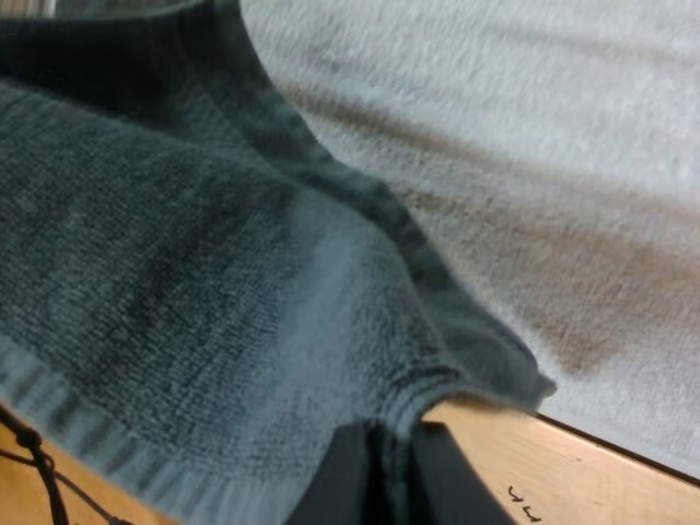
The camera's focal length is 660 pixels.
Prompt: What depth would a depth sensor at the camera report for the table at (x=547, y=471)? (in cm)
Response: 40.4cm

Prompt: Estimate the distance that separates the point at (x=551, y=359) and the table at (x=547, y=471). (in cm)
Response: 7.0cm

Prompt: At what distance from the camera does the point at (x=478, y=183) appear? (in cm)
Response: 40.8cm

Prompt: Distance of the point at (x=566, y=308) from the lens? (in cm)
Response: 38.7cm

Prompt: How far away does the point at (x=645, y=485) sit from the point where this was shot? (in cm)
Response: 37.3cm

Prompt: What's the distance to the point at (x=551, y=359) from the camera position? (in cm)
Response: 39.4cm

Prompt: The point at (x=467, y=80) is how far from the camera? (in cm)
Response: 40.4cm

